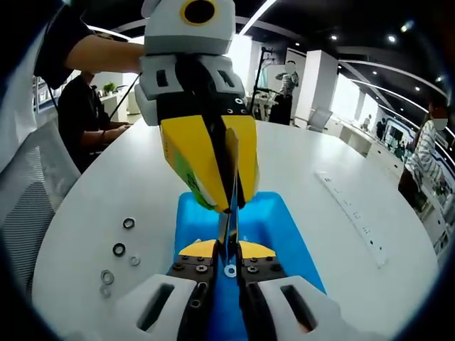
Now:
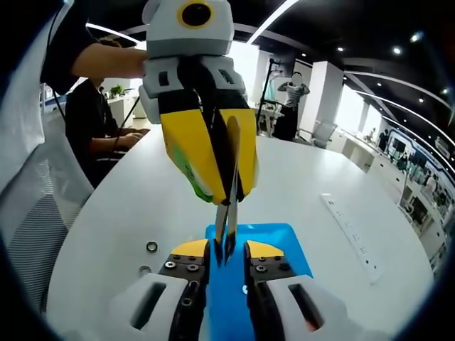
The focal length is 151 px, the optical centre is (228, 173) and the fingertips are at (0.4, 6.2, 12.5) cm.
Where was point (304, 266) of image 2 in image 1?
[301, 247]
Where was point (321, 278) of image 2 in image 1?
[322, 261]
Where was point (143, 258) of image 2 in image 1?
[121, 235]
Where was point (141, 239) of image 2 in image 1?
[120, 217]
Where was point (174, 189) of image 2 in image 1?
[160, 176]
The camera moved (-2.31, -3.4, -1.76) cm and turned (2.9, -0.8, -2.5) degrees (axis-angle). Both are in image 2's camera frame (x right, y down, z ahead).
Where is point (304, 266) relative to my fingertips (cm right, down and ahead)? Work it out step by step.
Match in image 1: (301, 247)
Lens distortion: too large to triangulate
Depth by eye ≈ 14.4 cm
Right of the camera ≈ 9.6 cm
Down from the camera ≈ 11.6 cm
From the fingertips = (right, down, depth) − fingertips = (9.6, 11.6, 14.4) − (0.4, 6.2, 12.5) = (9.2, 5.4, 1.9) cm
Would the fingertips close on that exact spot? no
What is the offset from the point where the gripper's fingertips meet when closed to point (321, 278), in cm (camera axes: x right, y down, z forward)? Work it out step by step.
Match in image 1: (322, 261)
Lens distortion: too large to triangulate
Depth by eye ≈ 16.3 cm
Right of the camera ≈ 15.1 cm
Down from the camera ≈ 17.0 cm
From the fingertips = (right, down, depth) − fingertips = (15.1, 17.0, 16.3) − (0.4, 6.2, 12.5) = (14.7, 10.8, 3.8) cm
Would the fingertips close on that exact spot? no
